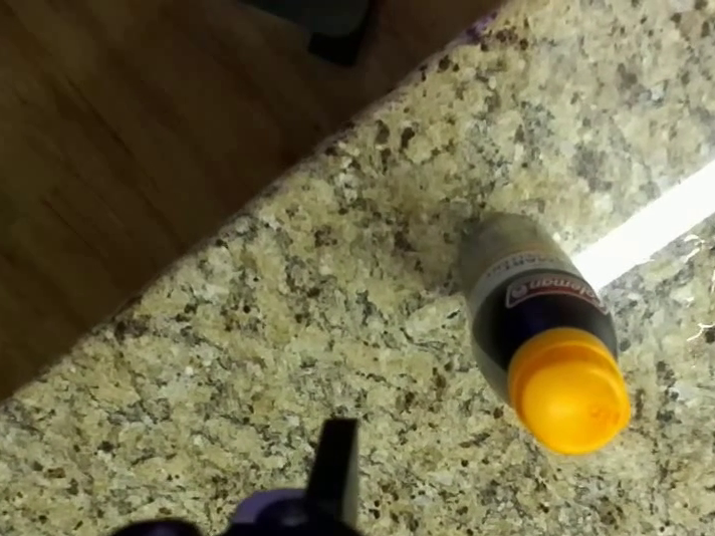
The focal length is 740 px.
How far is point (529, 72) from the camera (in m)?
0.367
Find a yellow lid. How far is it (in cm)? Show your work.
Location: (570, 399)
Edge pixels: (536, 335), (601, 446)
Size in the image = sqrt((601 - 536)^2 + (446 - 335)^2) = 129 px
Real size: about 3.8 cm
Depth = focal length * real size / size in the image = 740 * 3.8 / 129 = 21.8 cm
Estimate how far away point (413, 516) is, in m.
0.450
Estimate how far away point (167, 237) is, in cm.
126.8
